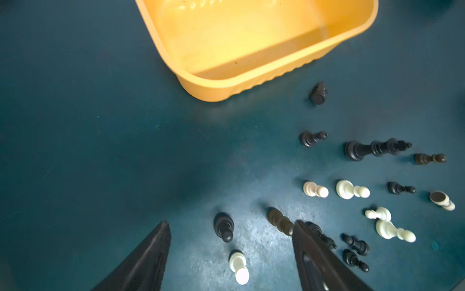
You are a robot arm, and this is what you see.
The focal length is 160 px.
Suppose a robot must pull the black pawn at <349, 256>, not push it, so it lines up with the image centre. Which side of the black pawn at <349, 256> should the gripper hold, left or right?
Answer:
Left
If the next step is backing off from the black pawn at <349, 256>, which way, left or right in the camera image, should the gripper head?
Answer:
Left
